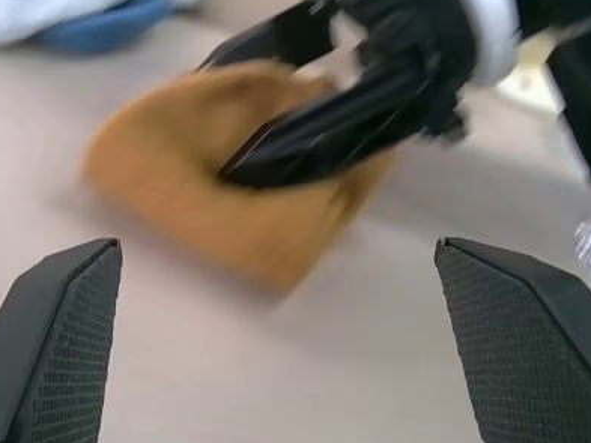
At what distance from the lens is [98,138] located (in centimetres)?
17.6

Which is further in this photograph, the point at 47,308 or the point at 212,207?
the point at 212,207

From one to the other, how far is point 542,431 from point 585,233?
23.5 cm

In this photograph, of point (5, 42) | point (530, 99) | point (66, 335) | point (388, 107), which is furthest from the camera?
point (530, 99)

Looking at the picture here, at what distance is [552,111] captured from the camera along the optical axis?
404 mm

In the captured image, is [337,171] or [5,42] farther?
[5,42]

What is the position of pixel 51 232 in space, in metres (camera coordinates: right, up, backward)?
(-0.071, -0.003, -0.166)

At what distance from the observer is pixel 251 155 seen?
192 mm

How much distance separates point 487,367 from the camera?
0.290 feet

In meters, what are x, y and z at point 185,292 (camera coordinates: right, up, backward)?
(-0.031, -0.020, -0.165)

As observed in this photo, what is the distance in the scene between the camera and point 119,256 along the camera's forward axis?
0.103 m

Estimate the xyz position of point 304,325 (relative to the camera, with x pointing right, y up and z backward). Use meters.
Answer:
(0.002, -0.030, -0.172)

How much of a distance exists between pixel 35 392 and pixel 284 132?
0.469 feet

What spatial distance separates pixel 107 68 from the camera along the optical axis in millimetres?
258

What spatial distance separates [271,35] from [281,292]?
0.369 feet

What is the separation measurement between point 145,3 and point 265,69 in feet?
0.385

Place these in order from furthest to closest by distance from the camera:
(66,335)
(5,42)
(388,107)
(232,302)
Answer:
(5,42)
(388,107)
(232,302)
(66,335)

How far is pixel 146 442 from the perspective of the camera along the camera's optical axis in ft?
0.415

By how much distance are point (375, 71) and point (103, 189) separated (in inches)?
3.85

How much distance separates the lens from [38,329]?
0.066m

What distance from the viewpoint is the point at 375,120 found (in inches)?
7.84

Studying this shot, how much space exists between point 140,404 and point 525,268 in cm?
9.0

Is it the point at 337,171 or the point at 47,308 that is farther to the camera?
the point at 337,171
